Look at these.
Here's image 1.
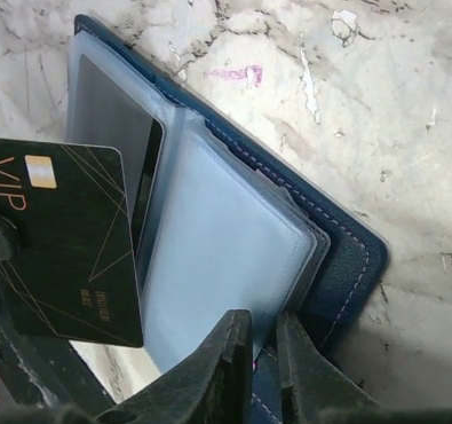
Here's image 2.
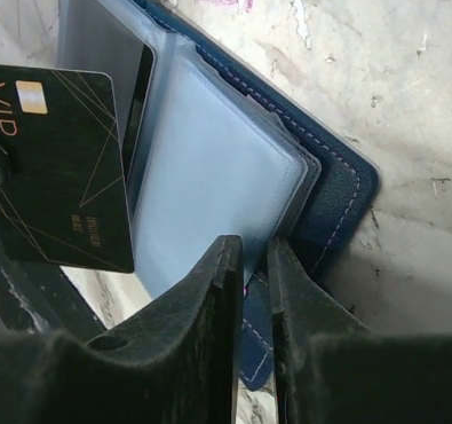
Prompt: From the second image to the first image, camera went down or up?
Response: Up.

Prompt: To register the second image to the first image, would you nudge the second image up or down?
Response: Down.

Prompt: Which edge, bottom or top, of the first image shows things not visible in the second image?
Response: Top.

